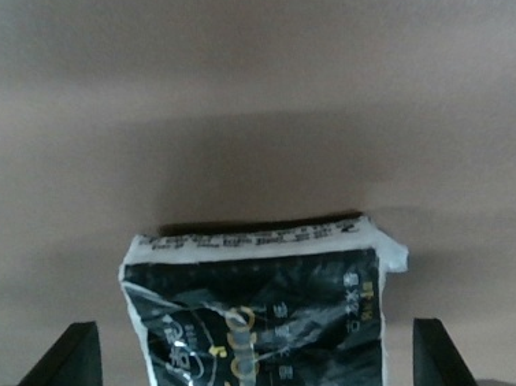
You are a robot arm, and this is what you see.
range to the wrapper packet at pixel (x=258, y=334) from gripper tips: 1.7 centimeters
